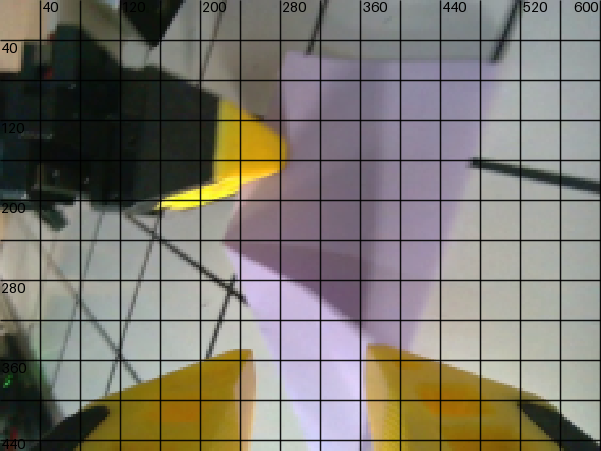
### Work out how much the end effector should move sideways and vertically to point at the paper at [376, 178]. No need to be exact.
32 millimeters to the right, 18 millimeters up

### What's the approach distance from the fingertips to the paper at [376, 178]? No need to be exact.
92 millimeters

